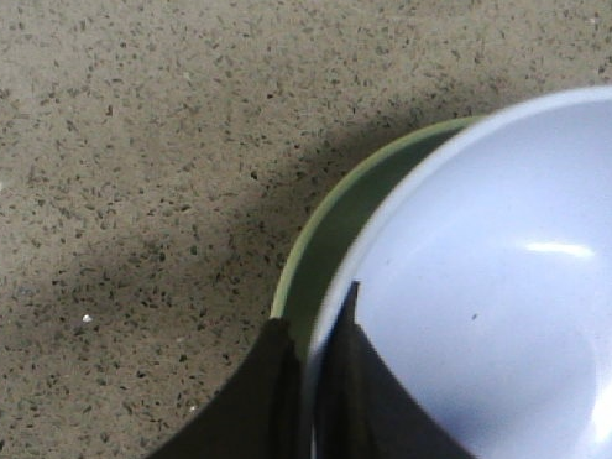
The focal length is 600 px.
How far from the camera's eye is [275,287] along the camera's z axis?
0.672ft

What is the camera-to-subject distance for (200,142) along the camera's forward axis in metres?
0.209

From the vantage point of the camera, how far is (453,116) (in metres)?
0.223

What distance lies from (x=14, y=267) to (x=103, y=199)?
0.034m

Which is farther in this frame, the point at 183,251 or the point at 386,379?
the point at 183,251

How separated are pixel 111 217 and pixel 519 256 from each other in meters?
0.128

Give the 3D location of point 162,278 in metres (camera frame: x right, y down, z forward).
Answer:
(-0.047, 0.016, 0.200)

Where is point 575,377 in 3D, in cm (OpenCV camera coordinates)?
(7.4, 4.1, 16.6)

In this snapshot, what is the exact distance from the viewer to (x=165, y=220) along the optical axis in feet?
0.668

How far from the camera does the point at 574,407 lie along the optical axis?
16.6 cm

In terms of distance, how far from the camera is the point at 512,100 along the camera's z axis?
8.92 inches

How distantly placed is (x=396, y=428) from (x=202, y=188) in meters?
0.140

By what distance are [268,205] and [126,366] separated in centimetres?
6.9

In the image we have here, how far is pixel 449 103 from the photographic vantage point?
0.732 ft

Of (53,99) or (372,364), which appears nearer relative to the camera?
(372,364)

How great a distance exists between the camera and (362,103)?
0.719ft

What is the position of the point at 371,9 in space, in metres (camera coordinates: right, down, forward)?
(0.024, -0.082, 0.225)

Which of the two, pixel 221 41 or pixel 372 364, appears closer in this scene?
pixel 372 364

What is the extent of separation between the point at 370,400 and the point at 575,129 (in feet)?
0.279

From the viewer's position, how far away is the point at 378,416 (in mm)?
85

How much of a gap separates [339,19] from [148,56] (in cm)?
7.0

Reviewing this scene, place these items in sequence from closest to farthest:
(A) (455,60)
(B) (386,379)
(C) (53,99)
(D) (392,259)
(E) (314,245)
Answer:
(B) (386,379)
(D) (392,259)
(E) (314,245)
(C) (53,99)
(A) (455,60)

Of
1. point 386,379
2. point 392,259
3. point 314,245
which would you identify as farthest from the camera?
point 314,245
